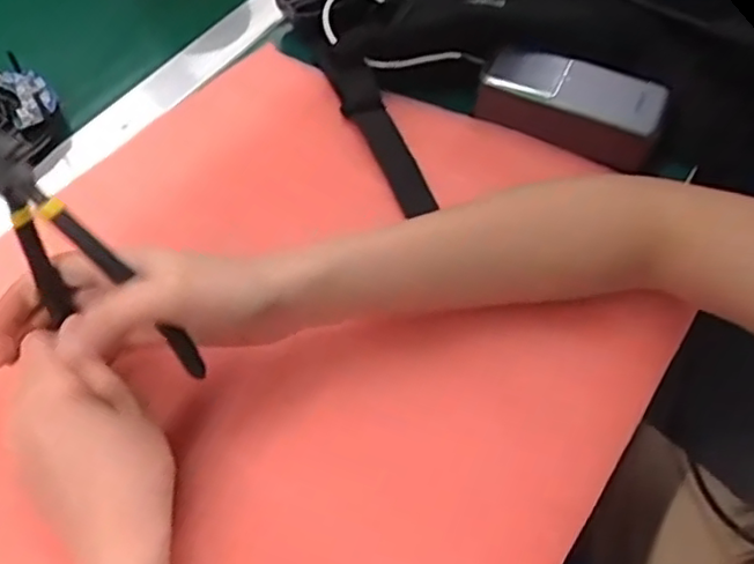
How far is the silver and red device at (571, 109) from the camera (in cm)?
52.3
